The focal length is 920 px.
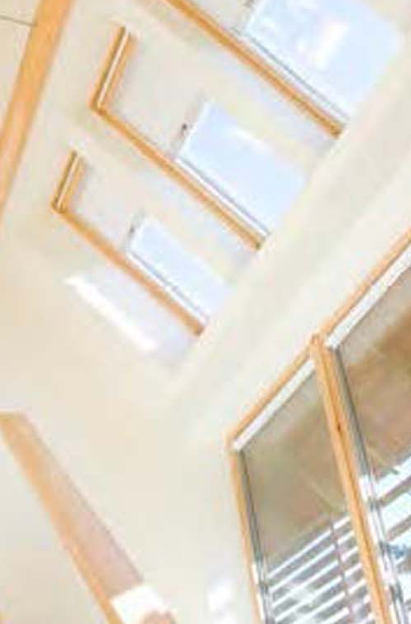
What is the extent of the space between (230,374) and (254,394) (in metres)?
0.18

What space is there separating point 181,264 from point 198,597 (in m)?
1.74

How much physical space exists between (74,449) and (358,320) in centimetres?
205

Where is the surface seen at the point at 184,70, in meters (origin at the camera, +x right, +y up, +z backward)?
(-0.08, 1.00, -3.83)

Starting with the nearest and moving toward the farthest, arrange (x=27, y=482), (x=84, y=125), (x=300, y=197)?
1. (x=27, y=482)
2. (x=300, y=197)
3. (x=84, y=125)

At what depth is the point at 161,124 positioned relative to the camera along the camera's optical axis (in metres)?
4.31

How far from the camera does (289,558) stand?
4.40 metres

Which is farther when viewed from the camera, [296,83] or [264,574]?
[264,574]

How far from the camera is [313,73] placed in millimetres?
3646

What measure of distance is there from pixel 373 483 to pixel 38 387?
2.38 metres

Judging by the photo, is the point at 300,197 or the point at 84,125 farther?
the point at 84,125

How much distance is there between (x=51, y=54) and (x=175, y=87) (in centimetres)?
59

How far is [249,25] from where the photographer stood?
12.3ft

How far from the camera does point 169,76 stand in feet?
13.4

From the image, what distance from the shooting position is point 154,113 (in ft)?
14.1

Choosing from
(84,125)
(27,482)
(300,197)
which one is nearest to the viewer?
(27,482)

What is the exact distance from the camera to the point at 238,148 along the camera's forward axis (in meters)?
4.16

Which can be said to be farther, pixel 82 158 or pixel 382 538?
pixel 82 158

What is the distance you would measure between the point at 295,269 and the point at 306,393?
0.77 meters

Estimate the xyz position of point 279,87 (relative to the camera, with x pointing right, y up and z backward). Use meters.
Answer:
(0.30, 0.90, -3.69)

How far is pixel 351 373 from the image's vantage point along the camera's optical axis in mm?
4040

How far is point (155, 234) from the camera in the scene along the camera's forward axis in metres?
4.98

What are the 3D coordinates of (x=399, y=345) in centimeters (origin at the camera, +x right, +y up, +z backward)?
(78, -14, -370)
